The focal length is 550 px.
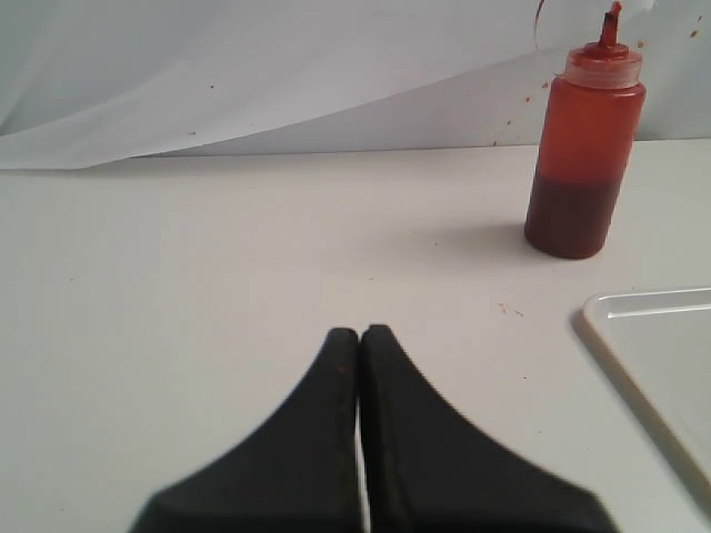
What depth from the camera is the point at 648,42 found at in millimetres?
659

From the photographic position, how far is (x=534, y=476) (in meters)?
0.06

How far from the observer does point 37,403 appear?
0.35 meters

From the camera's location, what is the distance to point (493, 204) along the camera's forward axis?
1.889ft

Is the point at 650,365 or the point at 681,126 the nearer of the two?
the point at 650,365

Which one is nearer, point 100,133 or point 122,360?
point 122,360

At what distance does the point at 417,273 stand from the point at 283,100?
29.5 cm

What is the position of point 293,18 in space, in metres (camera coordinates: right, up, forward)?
(-0.064, 0.241, 0.593)

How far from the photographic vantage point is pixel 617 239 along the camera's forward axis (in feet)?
1.69

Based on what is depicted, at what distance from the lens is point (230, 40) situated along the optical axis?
0.60 m

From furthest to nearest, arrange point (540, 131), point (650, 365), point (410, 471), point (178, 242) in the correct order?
point (540, 131)
point (178, 242)
point (650, 365)
point (410, 471)

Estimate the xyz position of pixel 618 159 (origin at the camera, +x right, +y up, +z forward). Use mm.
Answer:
(215, 67, 448)

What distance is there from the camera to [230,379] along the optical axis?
0.37m

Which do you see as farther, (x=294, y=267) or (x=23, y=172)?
(x=23, y=172)

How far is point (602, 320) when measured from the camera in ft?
1.35

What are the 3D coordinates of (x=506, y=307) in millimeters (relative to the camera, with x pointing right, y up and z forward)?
(120, -51, 430)

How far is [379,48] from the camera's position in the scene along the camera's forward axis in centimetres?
61.7

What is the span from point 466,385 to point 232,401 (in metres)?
0.15

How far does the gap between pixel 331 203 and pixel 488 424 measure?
1.016 feet

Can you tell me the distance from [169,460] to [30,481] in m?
0.07

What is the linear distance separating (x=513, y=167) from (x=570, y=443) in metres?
0.40

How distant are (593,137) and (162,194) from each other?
1.425ft

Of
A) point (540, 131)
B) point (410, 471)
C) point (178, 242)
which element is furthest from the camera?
point (540, 131)
